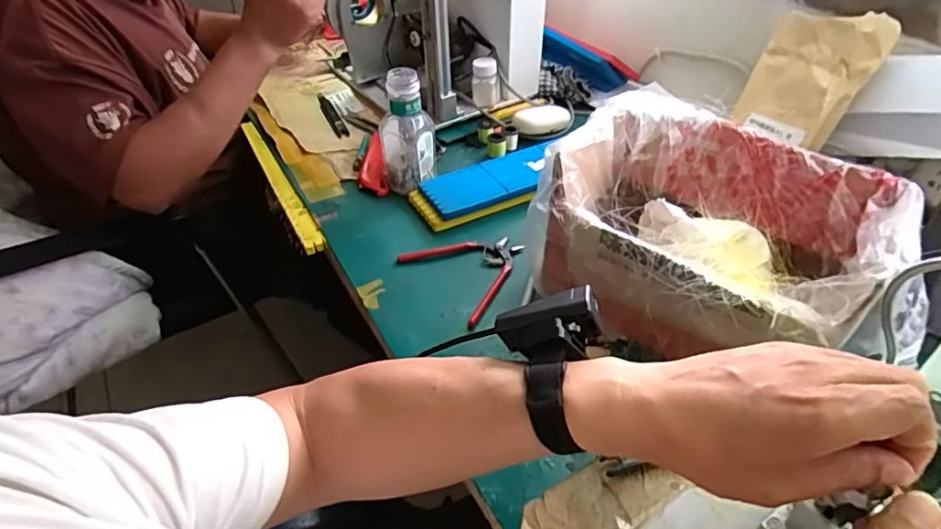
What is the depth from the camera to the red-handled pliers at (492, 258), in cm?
64.7
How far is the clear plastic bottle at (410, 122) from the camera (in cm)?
71.5
